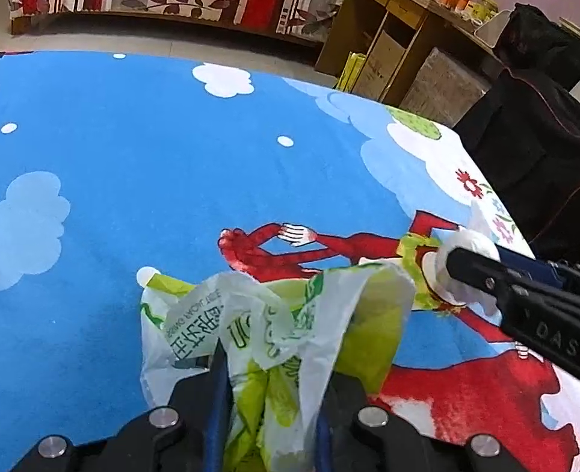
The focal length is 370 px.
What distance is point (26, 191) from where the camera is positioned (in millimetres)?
171

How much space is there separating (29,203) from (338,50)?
2093 millimetres

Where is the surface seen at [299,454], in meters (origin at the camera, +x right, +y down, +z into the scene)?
(0.003, 0.053, 0.079)

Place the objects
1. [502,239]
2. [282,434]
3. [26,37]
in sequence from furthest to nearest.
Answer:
[26,37] > [502,239] > [282,434]

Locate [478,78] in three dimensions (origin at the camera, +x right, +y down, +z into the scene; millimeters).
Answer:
(640, -536, 1057)

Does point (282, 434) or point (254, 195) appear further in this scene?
point (254, 195)

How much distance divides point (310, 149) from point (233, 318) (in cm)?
20.8

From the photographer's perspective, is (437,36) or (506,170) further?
(437,36)

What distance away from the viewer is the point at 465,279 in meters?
0.19

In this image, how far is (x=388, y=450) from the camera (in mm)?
63

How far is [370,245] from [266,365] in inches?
6.07

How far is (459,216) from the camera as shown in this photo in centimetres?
30.0

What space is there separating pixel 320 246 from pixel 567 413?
225mm

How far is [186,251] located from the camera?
0.601ft

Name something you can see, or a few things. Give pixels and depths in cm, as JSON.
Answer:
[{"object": "blue cartoon blanket", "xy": [30, 223], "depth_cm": 16.0}]

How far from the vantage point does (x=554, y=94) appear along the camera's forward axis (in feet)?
2.12

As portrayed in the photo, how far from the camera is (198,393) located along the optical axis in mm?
82

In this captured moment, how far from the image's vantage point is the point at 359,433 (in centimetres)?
7.0
